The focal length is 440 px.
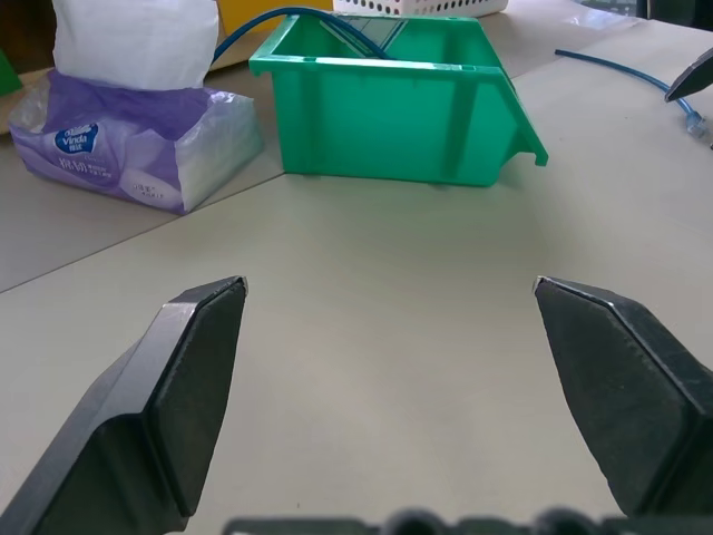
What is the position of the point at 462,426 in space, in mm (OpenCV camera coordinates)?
(40, 60, 166)

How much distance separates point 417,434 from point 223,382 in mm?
99

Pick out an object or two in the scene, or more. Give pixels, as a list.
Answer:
- bin (389, 106)

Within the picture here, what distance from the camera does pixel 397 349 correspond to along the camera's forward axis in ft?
0.630

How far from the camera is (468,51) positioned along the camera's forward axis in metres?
0.323

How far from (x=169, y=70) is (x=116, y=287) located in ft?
0.426

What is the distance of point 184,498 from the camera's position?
6.8 cm

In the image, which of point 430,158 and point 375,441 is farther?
point 430,158

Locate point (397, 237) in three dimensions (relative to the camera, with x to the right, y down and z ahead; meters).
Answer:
(0.023, -0.018, 0.251)

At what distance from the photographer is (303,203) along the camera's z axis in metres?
0.272

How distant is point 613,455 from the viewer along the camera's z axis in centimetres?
7.5

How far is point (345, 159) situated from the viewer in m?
0.284

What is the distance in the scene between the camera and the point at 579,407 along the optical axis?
3.36 inches

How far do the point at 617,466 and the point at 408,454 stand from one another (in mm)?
94

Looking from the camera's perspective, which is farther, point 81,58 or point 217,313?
point 81,58

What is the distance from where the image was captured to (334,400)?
17.3cm

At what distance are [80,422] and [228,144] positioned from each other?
9.27 inches

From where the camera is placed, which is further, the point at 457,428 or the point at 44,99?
the point at 44,99
